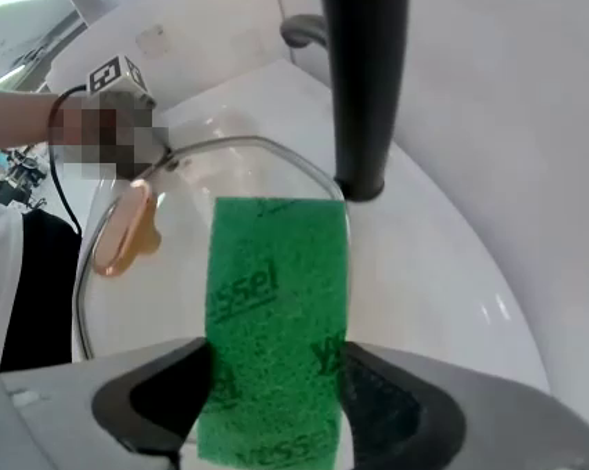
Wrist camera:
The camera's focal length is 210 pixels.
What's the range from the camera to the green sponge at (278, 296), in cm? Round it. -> 9 centimeters
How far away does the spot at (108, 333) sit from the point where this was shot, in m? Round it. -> 0.16 meters
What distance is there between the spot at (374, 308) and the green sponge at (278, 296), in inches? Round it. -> 3 inches
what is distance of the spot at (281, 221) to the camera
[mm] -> 102 millimeters
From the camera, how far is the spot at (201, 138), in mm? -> 280 millimeters
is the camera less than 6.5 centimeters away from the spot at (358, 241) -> No
